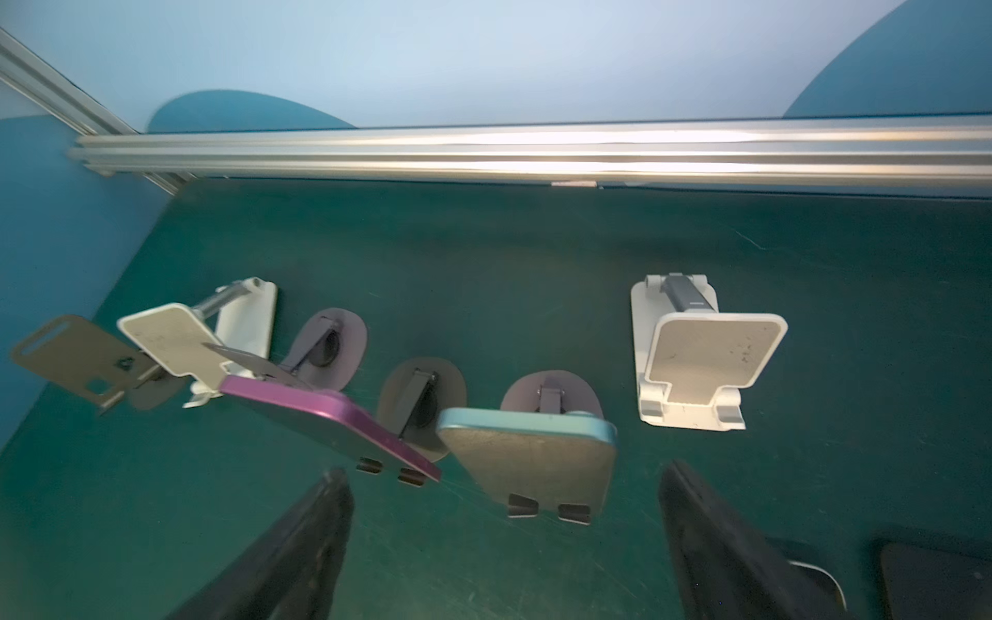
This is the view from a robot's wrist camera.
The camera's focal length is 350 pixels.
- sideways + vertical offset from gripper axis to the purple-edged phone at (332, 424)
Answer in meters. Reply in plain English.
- To center the purple-edged phone at (332, 424) on the tool axis, the gripper moves 0.071 m to the left and 0.031 m down.
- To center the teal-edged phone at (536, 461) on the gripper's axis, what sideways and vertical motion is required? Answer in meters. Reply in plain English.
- Aligning the claw with the teal-edged phone at (536, 461) in the gripper's frame takes 0.018 m to the right and 0.047 m down.
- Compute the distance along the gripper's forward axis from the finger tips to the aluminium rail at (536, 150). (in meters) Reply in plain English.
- The approach-axis offset between the TCP and the aluminium rail at (536, 150) is 0.243 m.
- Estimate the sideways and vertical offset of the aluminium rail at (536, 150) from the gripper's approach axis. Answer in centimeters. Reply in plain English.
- To center the aluminium rail at (536, 150) on the tool axis, the gripper moves 3.5 cm to the right and 5.1 cm up.
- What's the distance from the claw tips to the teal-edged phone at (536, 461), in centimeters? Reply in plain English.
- The Euclidean distance from the gripper fingertips to the teal-edged phone at (536, 461) is 6.6 cm.
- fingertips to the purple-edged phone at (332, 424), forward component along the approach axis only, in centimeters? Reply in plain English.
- Moving straight along its axis, the tool tip reaches the level of the purple-edged phone at (332, 424) after 4.9 cm.
